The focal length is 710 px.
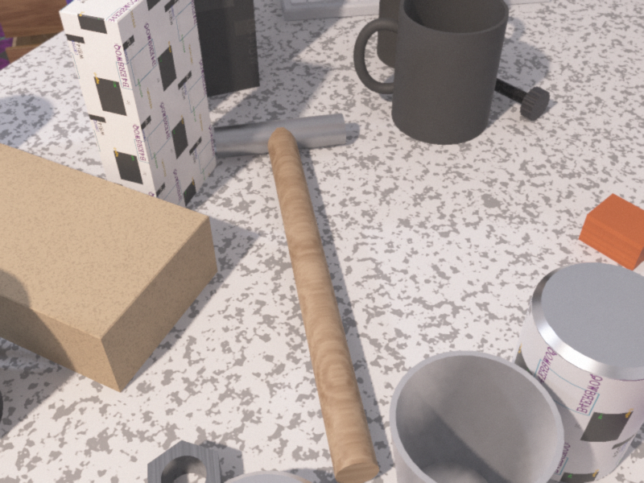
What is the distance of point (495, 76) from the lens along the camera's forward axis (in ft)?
1.97

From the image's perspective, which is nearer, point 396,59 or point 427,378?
point 427,378

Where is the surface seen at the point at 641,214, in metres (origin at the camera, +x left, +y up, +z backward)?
(-0.234, 0.020, -0.520)

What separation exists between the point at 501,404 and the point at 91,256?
0.26m

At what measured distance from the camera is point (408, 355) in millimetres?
465

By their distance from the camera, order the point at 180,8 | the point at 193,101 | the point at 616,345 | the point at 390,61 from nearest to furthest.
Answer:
the point at 616,345, the point at 180,8, the point at 193,101, the point at 390,61

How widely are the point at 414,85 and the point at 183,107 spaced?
0.20 metres

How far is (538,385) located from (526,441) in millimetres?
35

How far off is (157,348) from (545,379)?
9.77 inches

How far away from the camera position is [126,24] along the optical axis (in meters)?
0.43

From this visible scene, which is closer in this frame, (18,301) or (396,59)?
(18,301)

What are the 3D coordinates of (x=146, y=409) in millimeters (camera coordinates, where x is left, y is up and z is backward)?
(108, -103, -437)

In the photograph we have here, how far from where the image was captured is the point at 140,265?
1.461ft

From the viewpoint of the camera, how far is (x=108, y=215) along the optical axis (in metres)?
0.48

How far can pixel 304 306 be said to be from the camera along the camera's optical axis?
0.47 metres

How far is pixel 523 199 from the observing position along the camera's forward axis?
1.876 feet

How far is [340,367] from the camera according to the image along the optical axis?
428mm
